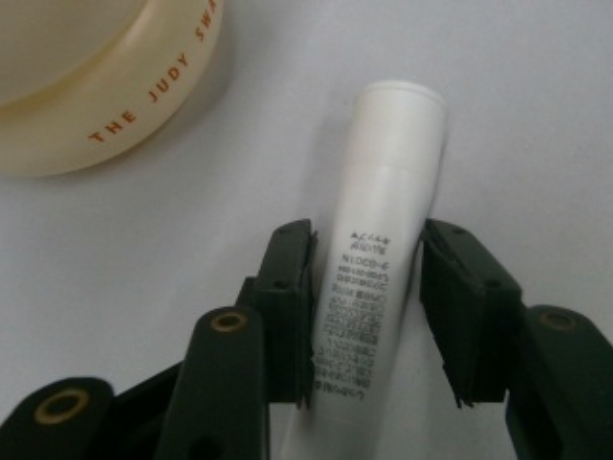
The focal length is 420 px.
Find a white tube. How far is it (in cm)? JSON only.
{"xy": [376, 278], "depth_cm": 8.1}
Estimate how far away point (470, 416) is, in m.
0.10
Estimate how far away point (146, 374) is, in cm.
11.0
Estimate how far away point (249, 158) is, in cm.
12.2
